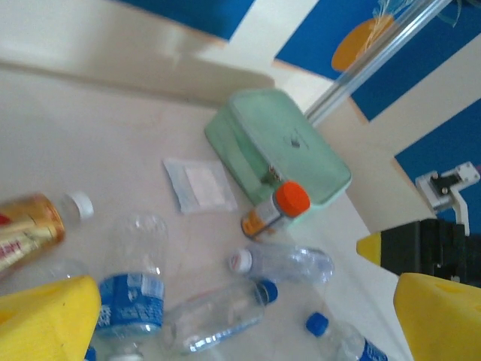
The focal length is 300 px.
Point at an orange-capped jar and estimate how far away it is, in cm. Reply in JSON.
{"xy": [289, 201], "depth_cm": 41.1}
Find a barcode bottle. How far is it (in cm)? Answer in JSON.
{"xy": [131, 287], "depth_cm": 27.2}
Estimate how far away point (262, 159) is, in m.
0.481
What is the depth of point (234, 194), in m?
0.514
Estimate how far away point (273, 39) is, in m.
0.585
